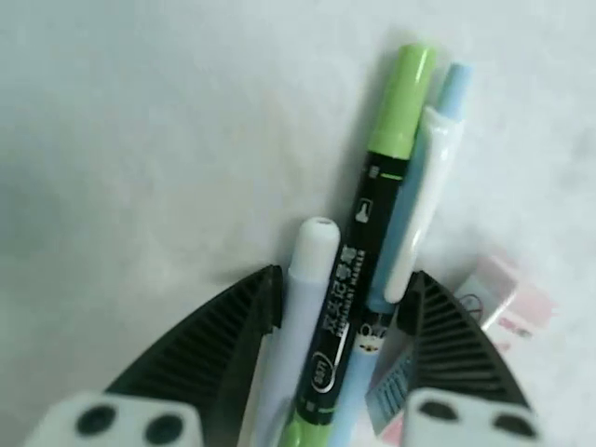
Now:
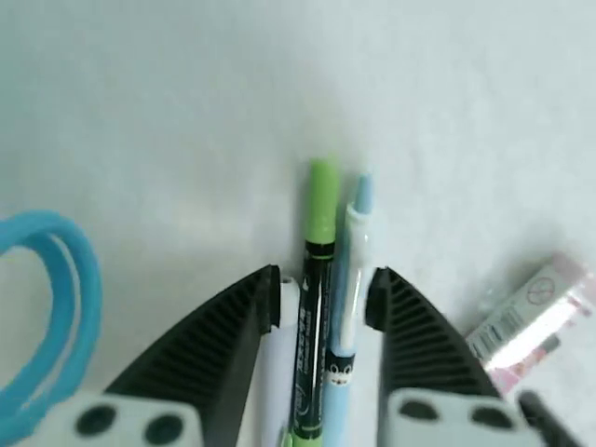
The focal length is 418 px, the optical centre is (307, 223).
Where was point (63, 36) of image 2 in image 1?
out of view
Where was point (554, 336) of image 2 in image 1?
hidden
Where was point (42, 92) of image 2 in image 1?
out of view
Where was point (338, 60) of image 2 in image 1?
[173, 49]
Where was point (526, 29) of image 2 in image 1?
out of view
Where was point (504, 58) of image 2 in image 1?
[374, 23]
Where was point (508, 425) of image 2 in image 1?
on the gripper
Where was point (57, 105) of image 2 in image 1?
out of view
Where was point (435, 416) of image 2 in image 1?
on the gripper
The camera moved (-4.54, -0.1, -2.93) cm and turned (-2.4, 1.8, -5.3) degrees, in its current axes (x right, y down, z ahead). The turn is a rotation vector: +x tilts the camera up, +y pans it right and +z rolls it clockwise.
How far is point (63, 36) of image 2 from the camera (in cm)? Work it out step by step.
Match in image 1: out of view, so can't triangulate
Depth by eye ≈ 14.0 cm
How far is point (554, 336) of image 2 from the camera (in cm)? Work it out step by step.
Match in image 1: hidden, so can't triangulate
Depth by eye ≈ 15.4 cm
